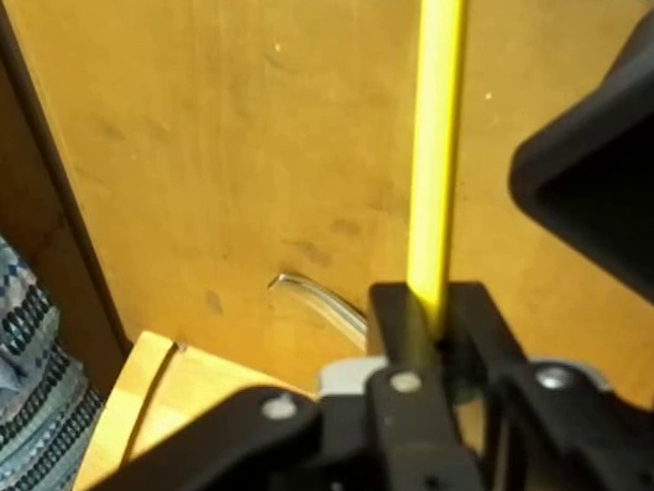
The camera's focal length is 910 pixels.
Of the yellow pencil at pixel (443, 46) and the spot at pixel (9, 384), the more remote from the camera is the spot at pixel (9, 384).
Of the spot at pixel (423, 468) and the spot at pixel (53, 245), the more remote from the camera is the spot at pixel (53, 245).
Of the spot at pixel (537, 251) and the spot at pixel (441, 370), the more remote from the camera is the spot at pixel (537, 251).
Of the spot at pixel (145, 359) and the spot at pixel (612, 349), the more remote from the camera is the spot at pixel (145, 359).
